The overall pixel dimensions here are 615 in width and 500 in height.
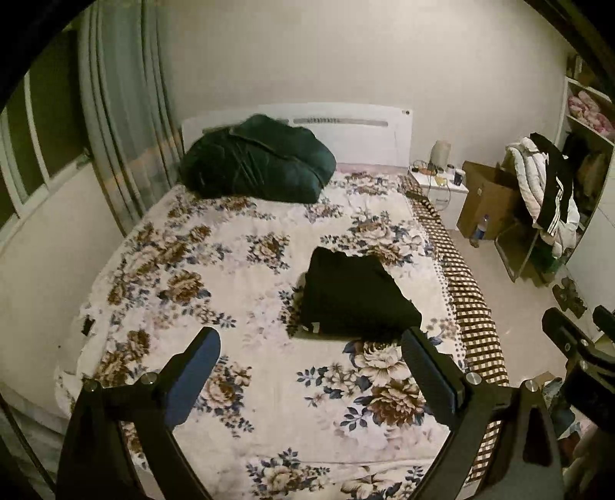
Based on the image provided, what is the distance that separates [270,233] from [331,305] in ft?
1.663

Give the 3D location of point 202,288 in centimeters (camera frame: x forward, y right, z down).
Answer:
(77.8, -38.0, 10.1)

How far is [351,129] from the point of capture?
4.826ft

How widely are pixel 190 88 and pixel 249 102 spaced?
527mm

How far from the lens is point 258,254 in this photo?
0.901 metres

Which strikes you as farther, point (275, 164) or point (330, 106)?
point (330, 106)

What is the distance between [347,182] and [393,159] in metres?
0.542

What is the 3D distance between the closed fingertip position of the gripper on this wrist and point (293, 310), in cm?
60.2

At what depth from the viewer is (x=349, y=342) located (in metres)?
0.630

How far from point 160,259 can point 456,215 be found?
1959 mm

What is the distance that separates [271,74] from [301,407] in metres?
1.844

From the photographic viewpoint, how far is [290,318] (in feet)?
2.292

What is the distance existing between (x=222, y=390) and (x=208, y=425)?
0.362 ft

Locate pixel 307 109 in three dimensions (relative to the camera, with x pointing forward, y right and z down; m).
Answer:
(1.408, -0.012, -1.049)

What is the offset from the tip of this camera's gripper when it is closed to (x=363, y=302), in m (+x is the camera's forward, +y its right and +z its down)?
(0.479, 0.145, 0.078)

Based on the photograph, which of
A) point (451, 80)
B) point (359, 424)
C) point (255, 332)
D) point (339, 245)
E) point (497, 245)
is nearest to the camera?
point (359, 424)

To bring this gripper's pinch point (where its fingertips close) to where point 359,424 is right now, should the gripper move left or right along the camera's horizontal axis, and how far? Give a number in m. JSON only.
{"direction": "right", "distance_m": 0.122}

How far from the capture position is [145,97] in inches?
40.92

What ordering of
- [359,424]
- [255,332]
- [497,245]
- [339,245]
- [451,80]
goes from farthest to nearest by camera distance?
1. [497,245]
2. [451,80]
3. [339,245]
4. [255,332]
5. [359,424]

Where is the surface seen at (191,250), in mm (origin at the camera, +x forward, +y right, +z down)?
(919, -498, -40)

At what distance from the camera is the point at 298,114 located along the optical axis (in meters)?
1.432

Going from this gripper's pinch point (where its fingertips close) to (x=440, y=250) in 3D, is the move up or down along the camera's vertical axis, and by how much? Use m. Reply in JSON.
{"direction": "up", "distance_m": 0.076}

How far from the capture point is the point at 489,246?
1614mm

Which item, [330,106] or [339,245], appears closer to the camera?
[339,245]

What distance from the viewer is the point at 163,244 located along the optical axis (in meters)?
0.953

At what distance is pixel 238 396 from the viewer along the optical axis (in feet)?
1.712
